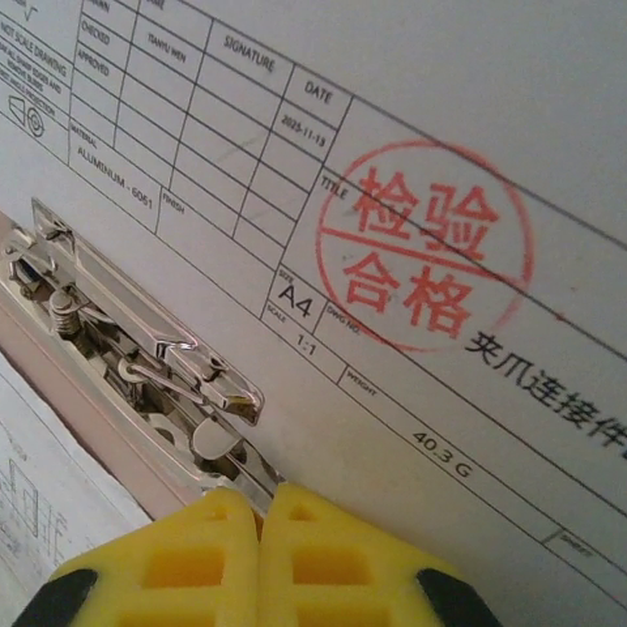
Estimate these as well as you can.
Q: If the metal clip and the red stamp swapped places, which one would move rightward in the picture, the metal clip or the red stamp?
A: the metal clip
Q: If the arm slides the metal clip to the right in the image, does that move it toward or away from the red stamp?
A: toward
Q: Reading the photo as a north-up map, which of the red stamp or the metal clip would you reach first when walking in from its northern edge?
A: the red stamp
Q: In a camera frame with z pointing forward, is the z-offset from the red stamp to the metal clip positive or negative?
A: positive
